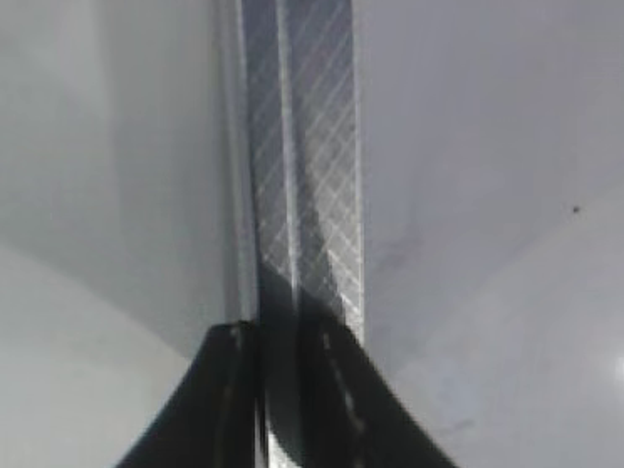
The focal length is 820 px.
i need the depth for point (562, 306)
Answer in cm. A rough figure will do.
15 cm from the camera.
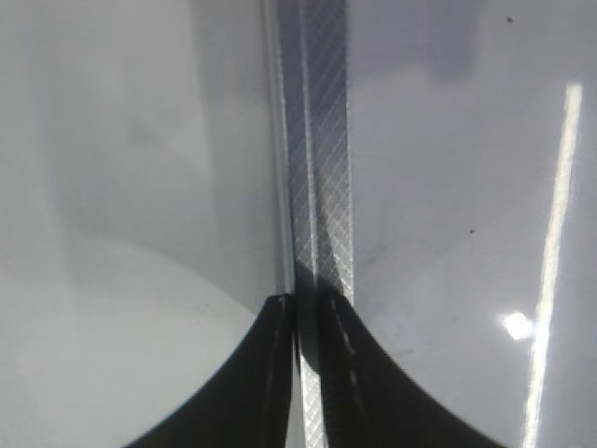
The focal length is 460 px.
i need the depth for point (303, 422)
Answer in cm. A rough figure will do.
14 cm from the camera.
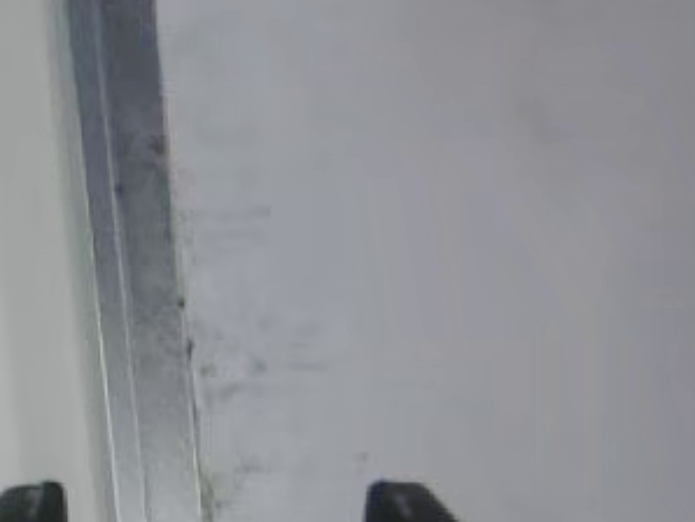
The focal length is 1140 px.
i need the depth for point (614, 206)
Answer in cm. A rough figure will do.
25 cm from the camera.
